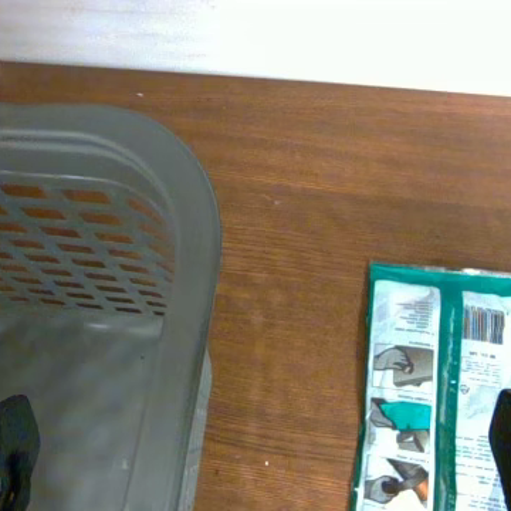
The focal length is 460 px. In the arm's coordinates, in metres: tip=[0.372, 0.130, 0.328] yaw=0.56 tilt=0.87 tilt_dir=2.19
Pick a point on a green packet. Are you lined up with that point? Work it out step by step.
Green packet: at (446, 314)
Going straight down, the gripper lands at: (290, 447)
Gap right in the picture: about 0.144 m
Gap up in the picture: about 0.114 m
Picture right, in the arm's axes = (cos(yaw), sin(yaw)) = (cos(0.56), sin(0.56)) = (0.847, 0.531)
Picture up, in the arm's axes = (-sin(yaw), cos(yaw)) = (-0.531, 0.847)
Move = gap right * picture right + gap up * picture up = 0.144 * (0.847, 0.531) + 0.114 * (-0.531, 0.847) = (0.061, 0.173) m
Target = tip + move = (0.372, 0.130) + (0.061, 0.173) = (0.433, 0.303) m
Length of the move = sqrt(0.061^2 + 0.173^2) = 0.183 m
Lined up (within 0.02 m)? 0.183 >= 0.02, so no
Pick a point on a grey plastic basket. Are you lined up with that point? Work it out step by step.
Grey plastic basket: at (17, 232)
Going straight down, the gripper lands at: (290, 447)
Gap right in the picture: about -0.169 m
Gap up in the picture: about 0.122 m
Picture right, in the arm's axes = (cos(yaw), sin(yaw)) = (cos(0.56), sin(0.56)) = (0.847, 0.531)
Picture up, in the arm's axes = (-sin(yaw), cos(yaw)) = (-0.531, 0.847)
Move = gap right * picture right + gap up * picture up = -0.169 * (0.847, 0.531) + 0.122 * (-0.531, 0.847) = (-0.208, 0.014) m
Target = tip + move = (0.372, 0.130) + (-0.208, 0.014) = (0.164, 0.144) m
Length of the move = sqrt((-0.208)^2 + 0.014^2) = 0.208 m
Lined up (within 0.02 m)? 0.208 >= 0.02, so no
